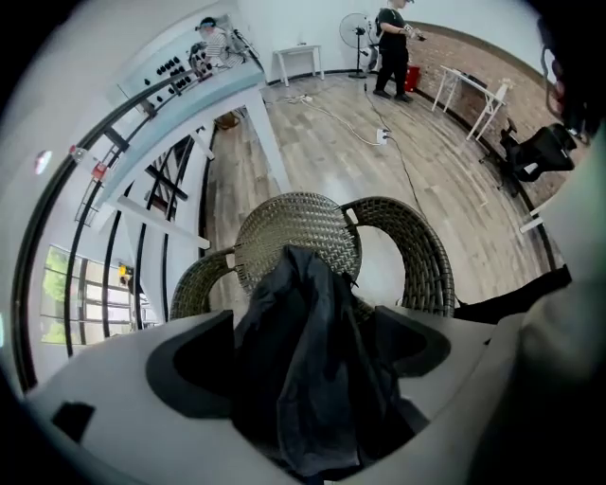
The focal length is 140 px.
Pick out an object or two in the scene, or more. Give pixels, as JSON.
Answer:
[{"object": "wicker chair", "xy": [299, 232]}, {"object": "clothing", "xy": [308, 332]}]

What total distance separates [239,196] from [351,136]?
1139 millimetres

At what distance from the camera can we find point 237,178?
1101 millimetres

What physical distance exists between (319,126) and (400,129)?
34.04 inches

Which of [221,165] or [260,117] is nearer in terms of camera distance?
[260,117]

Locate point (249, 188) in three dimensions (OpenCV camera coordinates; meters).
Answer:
(-0.425, -0.403, 1.033)

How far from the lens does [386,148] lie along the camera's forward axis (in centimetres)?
103.1

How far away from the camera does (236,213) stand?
3.181ft

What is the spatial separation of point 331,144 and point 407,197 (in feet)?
2.543

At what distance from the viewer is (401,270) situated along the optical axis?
705 mm

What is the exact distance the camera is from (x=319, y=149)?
110.9 centimetres

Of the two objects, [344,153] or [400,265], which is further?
[344,153]

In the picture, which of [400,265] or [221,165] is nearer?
[400,265]

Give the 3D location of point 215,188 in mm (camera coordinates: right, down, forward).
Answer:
(-786, -460, 1106)

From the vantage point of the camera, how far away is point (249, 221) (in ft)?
1.596

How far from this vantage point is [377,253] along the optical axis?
0.758 m

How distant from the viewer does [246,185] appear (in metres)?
1.054

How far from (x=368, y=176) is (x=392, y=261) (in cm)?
63.4
